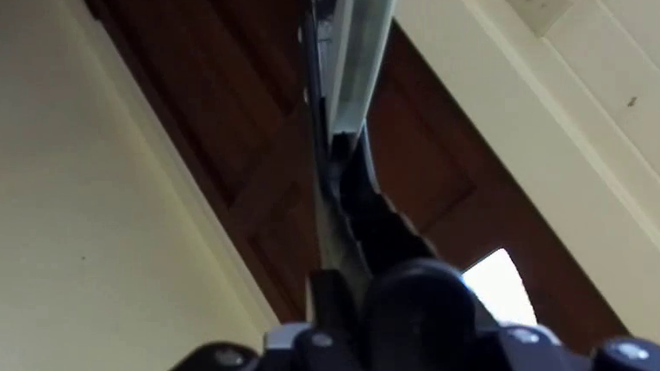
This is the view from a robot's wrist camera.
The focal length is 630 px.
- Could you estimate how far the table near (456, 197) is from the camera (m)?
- I can't tell, because I don't see any table.
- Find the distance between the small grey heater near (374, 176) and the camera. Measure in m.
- I can't find the small grey heater in this picture.
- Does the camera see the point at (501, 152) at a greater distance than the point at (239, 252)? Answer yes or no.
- No.
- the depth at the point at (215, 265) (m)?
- About 1.76 m.
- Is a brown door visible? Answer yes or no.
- Yes.
